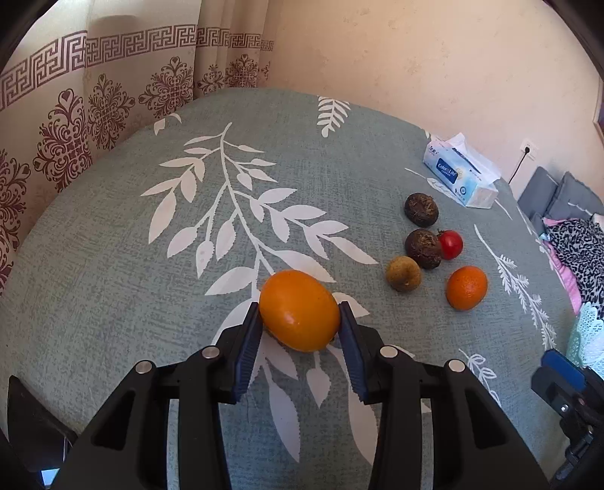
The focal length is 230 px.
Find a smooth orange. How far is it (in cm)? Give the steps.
Location: (298, 310)
Edge pixels: (266, 280), (330, 340)
Apparent size = √((330 - 266)² + (340 - 280)²) = 88 px
Physical size ≈ 4.2 cm
Depth = focal length × physical size / apparent size = 230 × 4.2 / 88 = 11.0 cm
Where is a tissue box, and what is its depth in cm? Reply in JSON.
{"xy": [462, 169], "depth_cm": 27.3}
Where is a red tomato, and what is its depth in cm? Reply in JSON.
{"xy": [452, 242], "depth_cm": 18.8}
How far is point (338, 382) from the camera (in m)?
0.115
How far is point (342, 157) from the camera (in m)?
0.282
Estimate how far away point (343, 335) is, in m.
0.101
